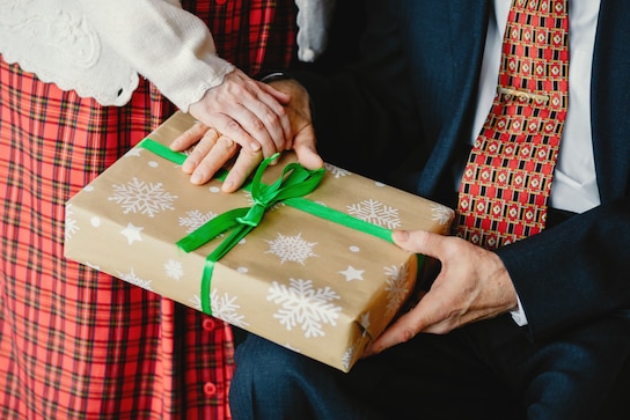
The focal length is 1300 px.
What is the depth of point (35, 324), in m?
1.506
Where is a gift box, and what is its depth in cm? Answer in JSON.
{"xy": [256, 245], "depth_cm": 120.3}
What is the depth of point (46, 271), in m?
1.473
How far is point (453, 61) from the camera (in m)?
1.409
